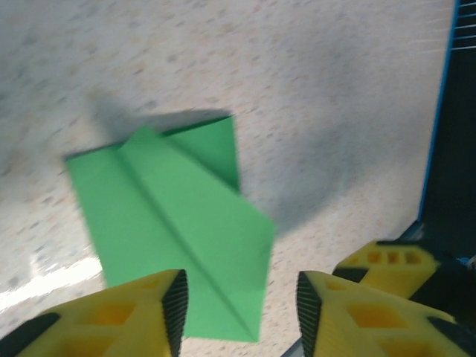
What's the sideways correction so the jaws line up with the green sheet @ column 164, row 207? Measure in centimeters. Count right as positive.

-4.0

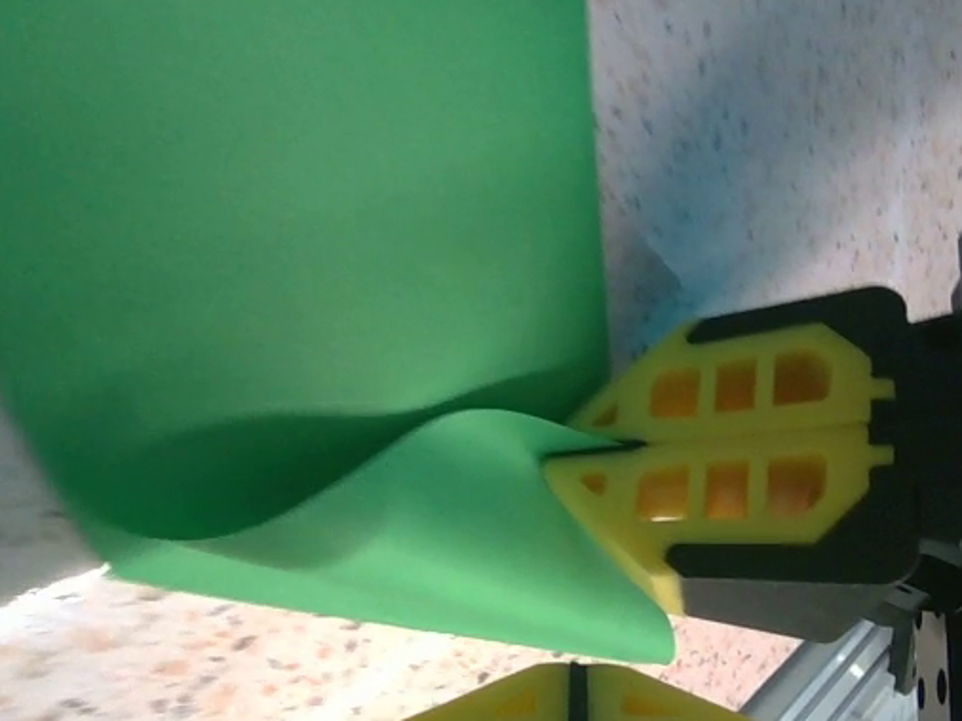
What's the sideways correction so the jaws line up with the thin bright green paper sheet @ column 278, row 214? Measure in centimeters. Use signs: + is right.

-4.2

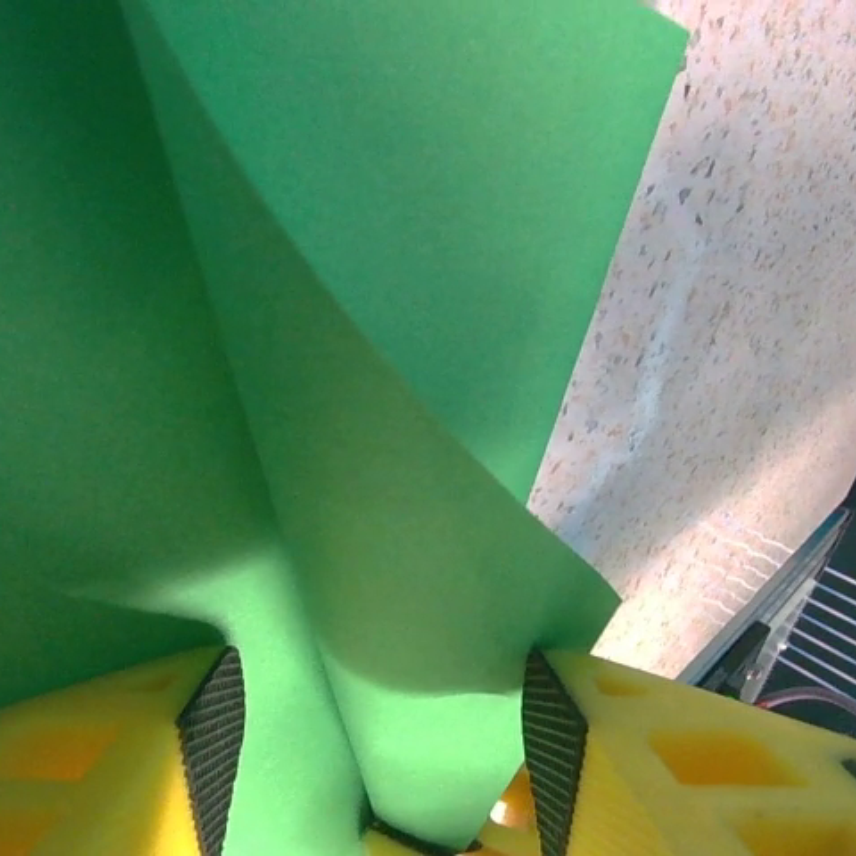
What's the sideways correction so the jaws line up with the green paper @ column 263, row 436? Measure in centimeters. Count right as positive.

-1.4

